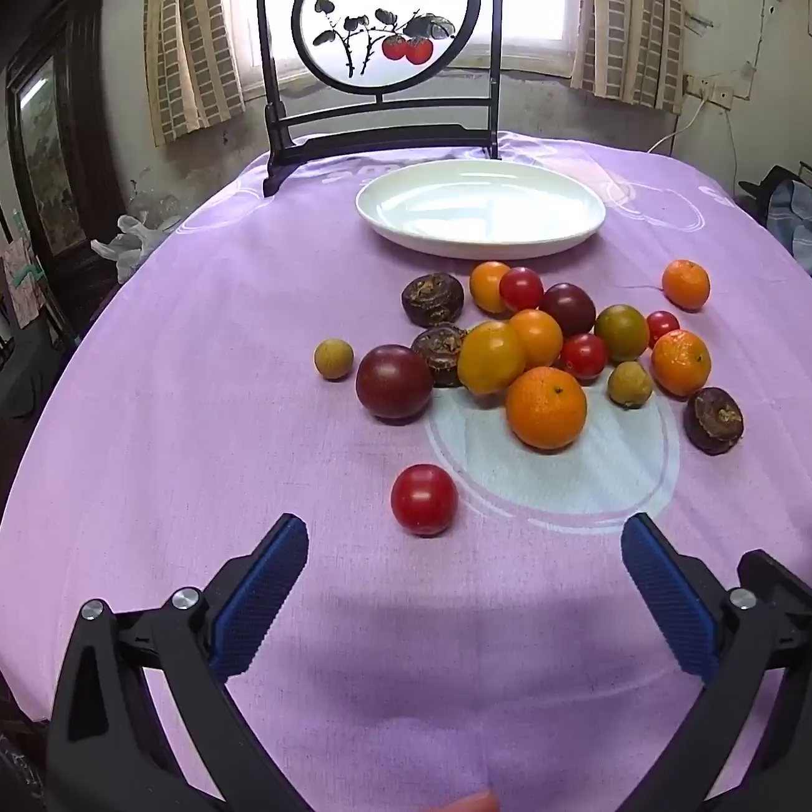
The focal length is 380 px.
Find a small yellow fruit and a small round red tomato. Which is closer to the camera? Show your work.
Small yellow fruit: pixel (335, 356), depth ≈ 22.2 cm
Small round red tomato: pixel (425, 497), depth ≈ 16.3 cm
Comparison: 16.3 < 22.2
Closer to the camera: small round red tomato
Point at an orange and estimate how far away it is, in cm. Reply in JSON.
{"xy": [682, 365], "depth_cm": 21.3}
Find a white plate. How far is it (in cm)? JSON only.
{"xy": [460, 210], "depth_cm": 37.5}
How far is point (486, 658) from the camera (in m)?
0.14
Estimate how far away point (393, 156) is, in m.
0.51
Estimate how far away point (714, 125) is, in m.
0.81
